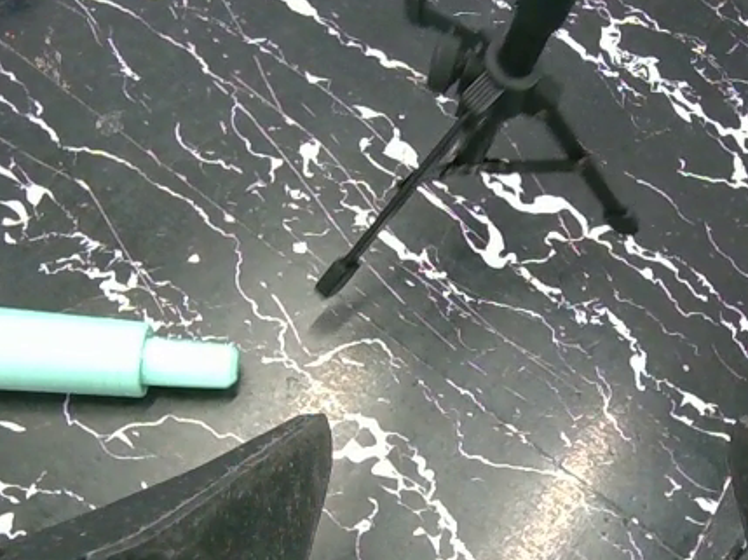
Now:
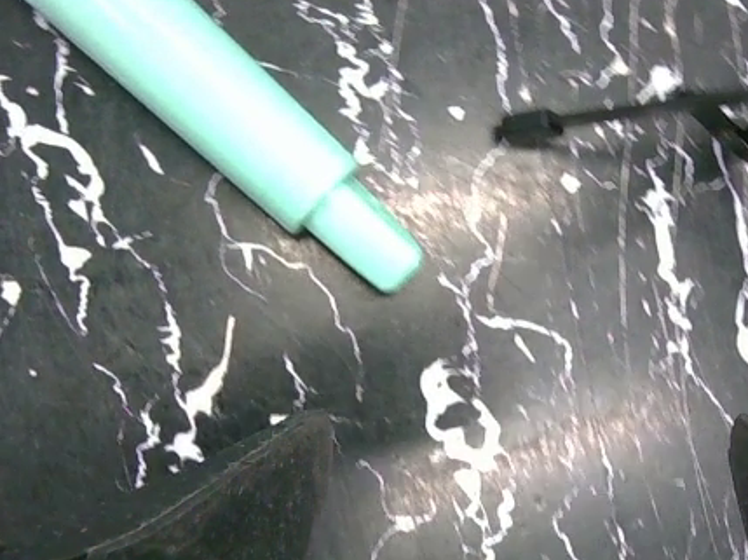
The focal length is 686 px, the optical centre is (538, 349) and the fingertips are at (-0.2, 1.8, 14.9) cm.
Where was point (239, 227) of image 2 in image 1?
[104, 424]
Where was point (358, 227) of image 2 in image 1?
[177, 357]
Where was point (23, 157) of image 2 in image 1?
out of view
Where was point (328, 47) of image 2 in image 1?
[80, 279]
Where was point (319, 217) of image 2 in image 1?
[147, 369]
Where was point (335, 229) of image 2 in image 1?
[164, 370]
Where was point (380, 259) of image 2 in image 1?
[209, 366]
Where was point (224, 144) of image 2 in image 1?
[53, 370]
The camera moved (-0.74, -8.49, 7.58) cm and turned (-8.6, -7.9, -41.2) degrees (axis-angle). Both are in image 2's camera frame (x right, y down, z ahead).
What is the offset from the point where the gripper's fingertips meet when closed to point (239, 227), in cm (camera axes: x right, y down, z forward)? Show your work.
Match in image 1: (104, 424)
Lens distortion: small
Without the rotation = (104, 424) rotated by (8.6, 7.9, 41.2) degrees = (299, 69)
Shift in y = 69 − 227 = -158 px
Pixels from centre = 69 − 349 = -280 px
Depth = (focal length × move down − pixels from centre × move ahead) ÷ shift = (686 × (-8.49) − (-280) × 7.58) ÷ (-158) = (-5824.14 − (-2122.4)) ÷ (-158) = -3701.74 ÷ (-158) = 23.4 cm
Right of the camera = (x − centre x) × depth ÷ focal length = (239 − 538) × 23.4 ÷ 686 = -10.2 cm
Down from the camera = (y − centre y) × depth ÷ focal length = (227 − 349) × 23.4 ÷ 686 = -4.2 cm
Offset = (right, down, depth) − fingertips = (-10.2, -4.2, 23.4) − (-0.2, 1.8, 14.9) = (-10.0, -6.0, 8.5) cm
Would the fingertips close on that exact spot? no
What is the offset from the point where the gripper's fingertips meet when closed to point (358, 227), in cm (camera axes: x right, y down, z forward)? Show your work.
Match in image 1: (177, 357)
Lens distortion: small
Without the rotation = (177, 357) rotated by (8.6, 7.9, 41.2) degrees = (389, 60)
Shift in y = 60 − 227 = -167 px
Pixels from centre = 60 − 349 = -289 px
Depth = (focal length × move down − pixels from centre × move ahead) ÷ shift = (686 × (-8.49) − (-289) × 7.58) ÷ (-167) = (-5824.14 − (-2190.62)) ÷ (-167) = -3633.52 ÷ (-167) = 21.8 cm
Right of the camera = (x − centre x) × depth ÷ focal length = (358 − 538) × 21.8 ÷ 686 = -5.7 cm
Down from the camera = (y − centre y) × depth ÷ focal length = (227 − 349) × 21.8 ÷ 686 = -3.9 cm
Offset = (right, down, depth) − fingertips = (-5.7, -3.9, 21.8) − (-0.2, 1.8, 14.9) = (-5.5, -5.7, 6.9) cm
Would the fingertips close on that exact spot? no
